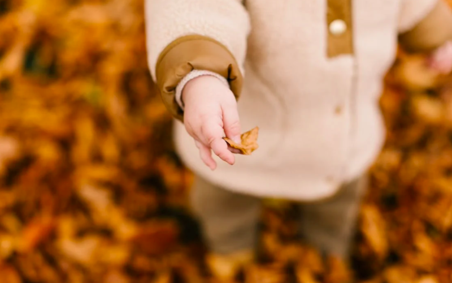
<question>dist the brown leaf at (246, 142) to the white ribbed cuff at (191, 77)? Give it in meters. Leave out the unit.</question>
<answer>0.081</answer>
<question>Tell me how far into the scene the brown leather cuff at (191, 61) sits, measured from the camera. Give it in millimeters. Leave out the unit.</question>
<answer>679</answer>
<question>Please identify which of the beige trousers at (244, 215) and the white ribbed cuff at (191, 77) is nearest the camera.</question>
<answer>white ribbed cuff</answer>
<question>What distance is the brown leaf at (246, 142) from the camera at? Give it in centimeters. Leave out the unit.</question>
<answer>68.5</answer>
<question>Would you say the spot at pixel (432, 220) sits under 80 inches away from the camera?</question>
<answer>yes</answer>
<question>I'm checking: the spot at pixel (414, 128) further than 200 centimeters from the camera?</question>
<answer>no</answer>
